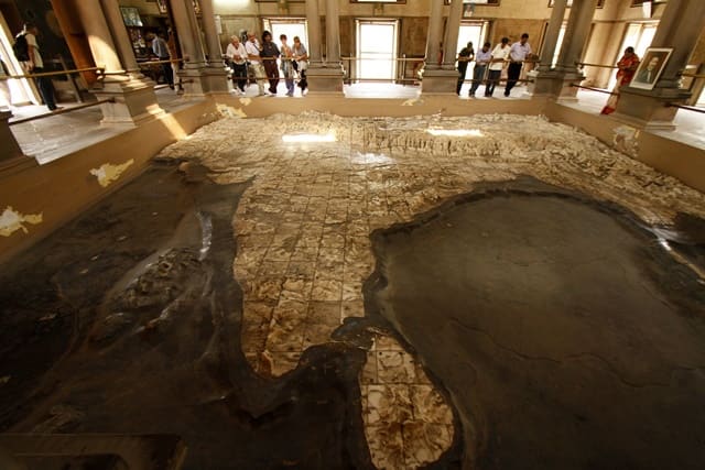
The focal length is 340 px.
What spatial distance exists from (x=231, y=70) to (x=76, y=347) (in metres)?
9.53

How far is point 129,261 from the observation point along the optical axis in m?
3.74

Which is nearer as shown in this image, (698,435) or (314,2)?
(698,435)

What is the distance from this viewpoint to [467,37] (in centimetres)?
1311

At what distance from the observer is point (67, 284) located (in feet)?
11.1

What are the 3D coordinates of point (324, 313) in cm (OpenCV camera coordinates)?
(-25, 70, 304)

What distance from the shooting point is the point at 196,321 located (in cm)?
297

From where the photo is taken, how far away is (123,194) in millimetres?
5234

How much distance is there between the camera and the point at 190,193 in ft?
17.3

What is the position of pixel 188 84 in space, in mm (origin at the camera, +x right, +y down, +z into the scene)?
(-4321, -3986, 8977)

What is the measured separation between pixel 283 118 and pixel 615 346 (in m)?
8.22

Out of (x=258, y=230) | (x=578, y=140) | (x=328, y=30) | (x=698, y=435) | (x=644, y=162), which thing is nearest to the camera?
(x=698, y=435)

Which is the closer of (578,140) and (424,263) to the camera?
(424,263)

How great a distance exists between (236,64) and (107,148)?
239 inches

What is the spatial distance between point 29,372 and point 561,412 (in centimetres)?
385

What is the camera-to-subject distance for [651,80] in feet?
20.1

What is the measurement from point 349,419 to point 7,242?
4274 mm

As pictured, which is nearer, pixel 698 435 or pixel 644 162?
pixel 698 435

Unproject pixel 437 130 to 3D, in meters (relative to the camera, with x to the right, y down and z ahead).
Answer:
(1.99, -2.44, 7.91)

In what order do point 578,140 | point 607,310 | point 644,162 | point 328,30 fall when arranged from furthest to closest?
point 328,30
point 578,140
point 644,162
point 607,310

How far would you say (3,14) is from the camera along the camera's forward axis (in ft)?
25.6

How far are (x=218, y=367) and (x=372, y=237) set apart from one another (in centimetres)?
220

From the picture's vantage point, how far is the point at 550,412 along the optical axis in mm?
2352
